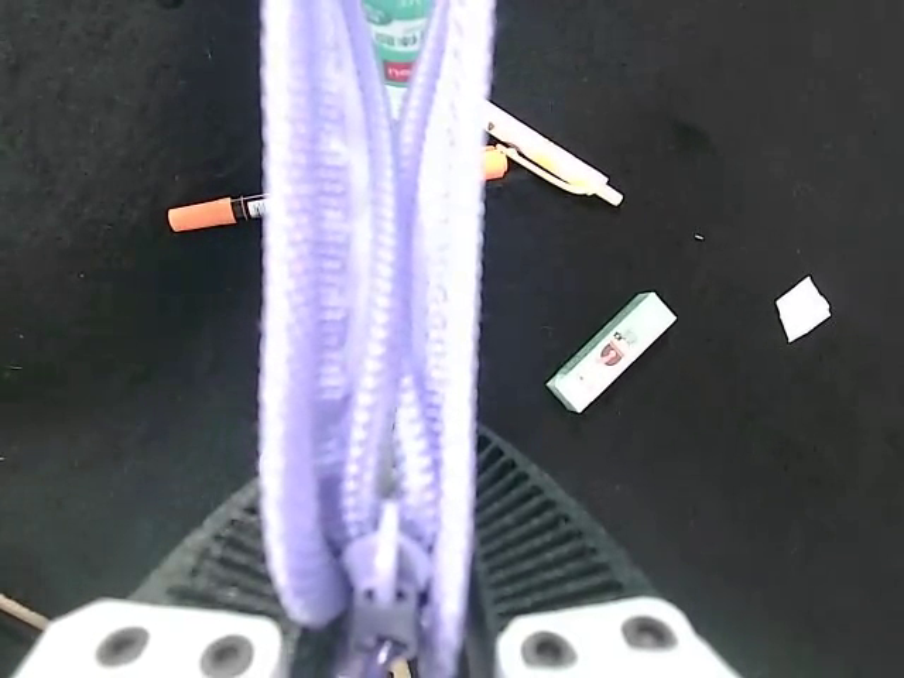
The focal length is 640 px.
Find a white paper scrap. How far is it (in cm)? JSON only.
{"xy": [804, 310], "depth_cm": 29.7}
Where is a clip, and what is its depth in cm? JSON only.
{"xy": [558, 168], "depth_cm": 27.9}
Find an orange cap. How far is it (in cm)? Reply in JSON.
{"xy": [228, 212], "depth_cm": 27.2}
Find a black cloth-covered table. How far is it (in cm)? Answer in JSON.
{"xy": [763, 127], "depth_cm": 29.6}
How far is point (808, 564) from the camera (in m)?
0.30
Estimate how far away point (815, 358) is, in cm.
29.8
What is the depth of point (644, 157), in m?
0.29
